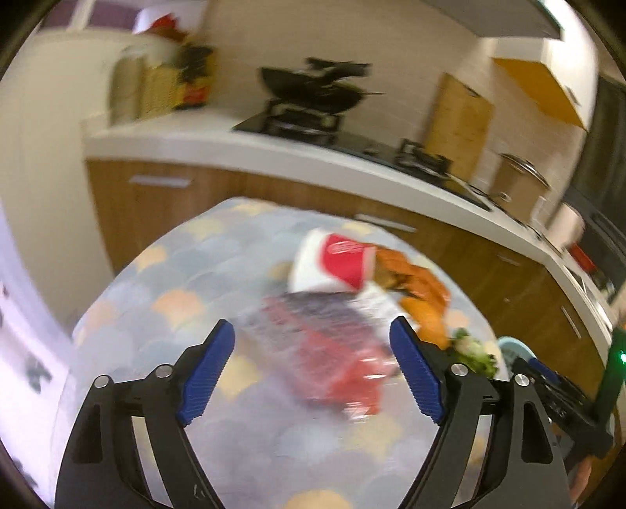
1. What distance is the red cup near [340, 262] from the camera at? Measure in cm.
The camera is 24.1 cm from the red cup near [340, 262].
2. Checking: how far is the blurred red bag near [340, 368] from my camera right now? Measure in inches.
It's 7.3 in away.
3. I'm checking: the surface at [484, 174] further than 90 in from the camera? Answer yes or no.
No.
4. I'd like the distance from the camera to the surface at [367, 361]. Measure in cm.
19.3 cm or so.
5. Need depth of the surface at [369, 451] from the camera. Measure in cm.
About 16.6 cm from the camera.
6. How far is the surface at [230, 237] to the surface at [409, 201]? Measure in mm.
Around 348 mm, point to point.
